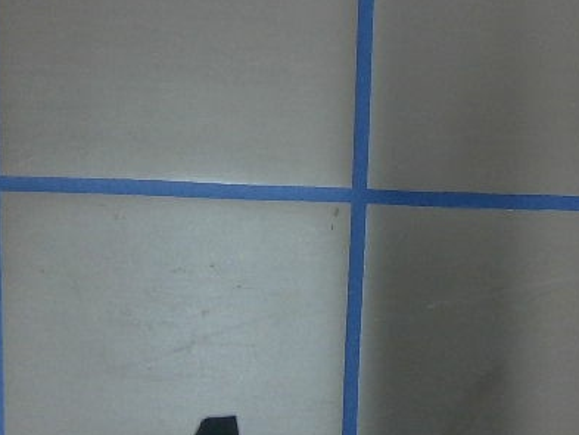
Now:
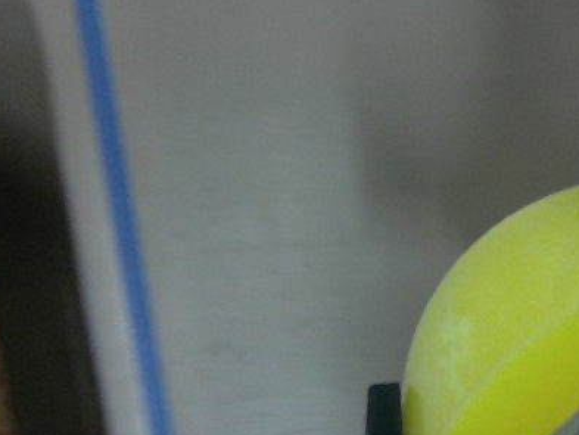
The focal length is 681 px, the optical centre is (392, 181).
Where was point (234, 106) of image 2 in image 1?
out of view
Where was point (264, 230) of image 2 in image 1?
[81, 4]
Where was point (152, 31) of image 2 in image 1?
out of view
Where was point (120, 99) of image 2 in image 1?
out of view
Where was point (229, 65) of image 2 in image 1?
out of view
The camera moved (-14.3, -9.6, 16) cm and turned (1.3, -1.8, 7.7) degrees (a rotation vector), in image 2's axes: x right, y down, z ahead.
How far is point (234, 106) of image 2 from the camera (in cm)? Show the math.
Match in image 1: out of view, so can't triangulate
Estimated depth ≈ 27.5 cm
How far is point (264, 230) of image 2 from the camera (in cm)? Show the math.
Match in image 1: (81, 4)
Lens distortion: small
Corrected for the turn = (81, 4) rotated by (-1.3, 1.8, -7.7) degrees = (89, 64)
Shift in x = 89 − 264 = -175 px
Pixels from centre = 89 − 392 = -303 px
Depth = (focal length × move right − pixels from centre × move ahead) / shift = (681 × (-14.3) − (-303) × 16) / (-175) = (-9738.3 − (-4848)) / (-175) = -4890.3 / (-175) = 27.9 cm
